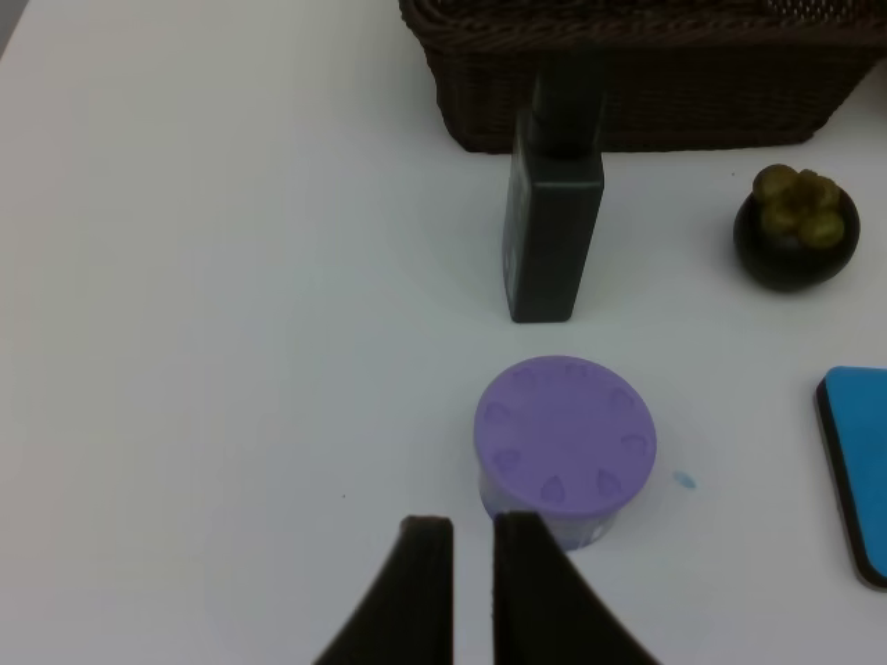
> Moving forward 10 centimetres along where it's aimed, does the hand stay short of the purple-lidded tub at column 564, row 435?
yep
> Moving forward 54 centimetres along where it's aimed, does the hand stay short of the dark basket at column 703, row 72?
nope
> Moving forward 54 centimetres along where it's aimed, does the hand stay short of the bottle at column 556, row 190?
nope
